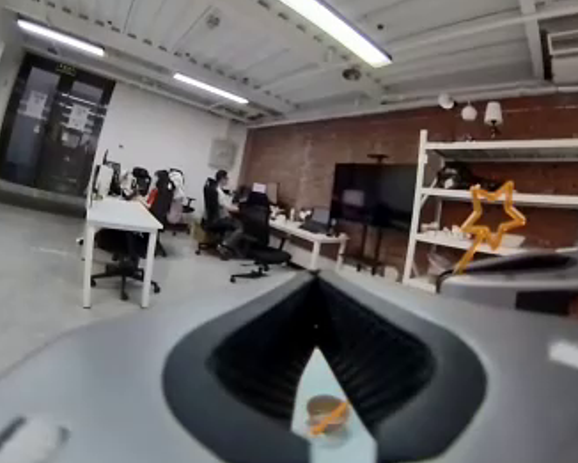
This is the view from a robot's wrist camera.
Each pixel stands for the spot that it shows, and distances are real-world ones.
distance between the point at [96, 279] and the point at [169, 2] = 2.86 m
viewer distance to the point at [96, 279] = 2.44 m
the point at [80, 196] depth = 4.24 m
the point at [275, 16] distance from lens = 1.93 m
